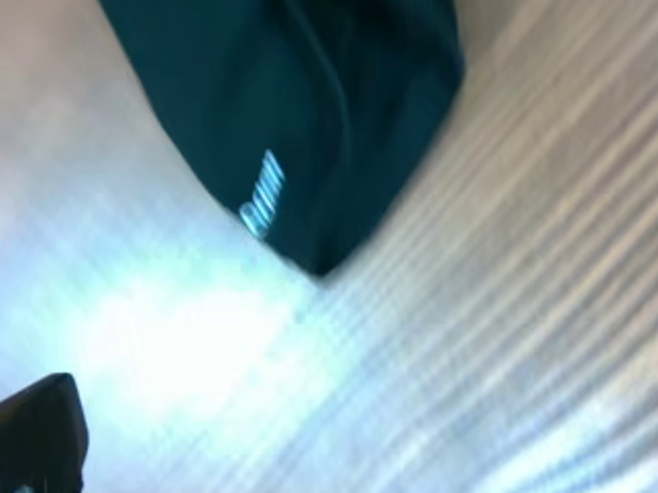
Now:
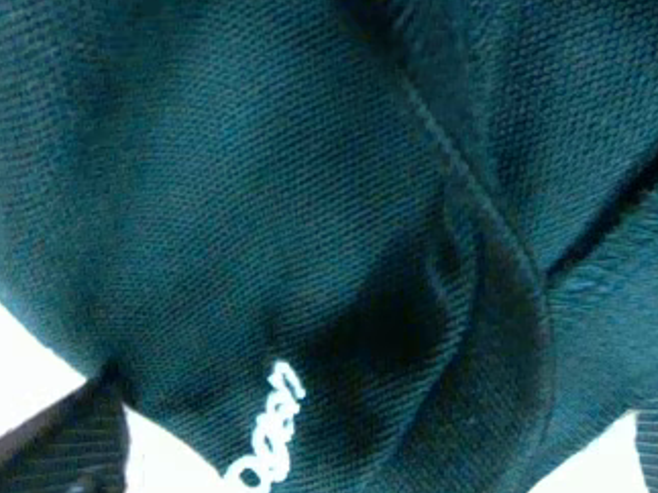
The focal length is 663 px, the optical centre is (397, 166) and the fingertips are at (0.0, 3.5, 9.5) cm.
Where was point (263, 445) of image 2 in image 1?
[257, 197]
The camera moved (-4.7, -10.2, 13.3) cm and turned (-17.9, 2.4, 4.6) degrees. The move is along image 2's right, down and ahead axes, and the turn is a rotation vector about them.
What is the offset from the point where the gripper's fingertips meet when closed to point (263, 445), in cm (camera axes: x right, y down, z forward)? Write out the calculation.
Match in image 1: (257, 197)
Lens distortion: small
Corrected for the turn = (257, 197) rotated by (17.9, -2.4, -4.6) degrees = (217, -2)
Shift in y = -2 - 445 = -447 px
Pixels from centre = -2 - 166 = -168 px
Depth = (focal length * move down - pixels from centre * move ahead) / shift = (663 * (-10.2) - (-168) * 13.3) / (-447) = (-6762.6 - (-2234.4)) / (-447) = -4528.2 / (-447) = 10.1 cm
Right of the camera = (x - centre x) * depth / focal length = (263 - 397) * 10.1 / 663 = -2.0 cm
Down from the camera = (y - centre y) * depth / focal length = (445 - 166) * 10.1 / 663 = 4.3 cm
Offset = (right, down, depth) - fingertips = (-2.0, 4.3, 10.1) - (0.0, 3.5, 9.5) = (-2.0, 0.8, 0.6) cm
Between the fingers? maybe
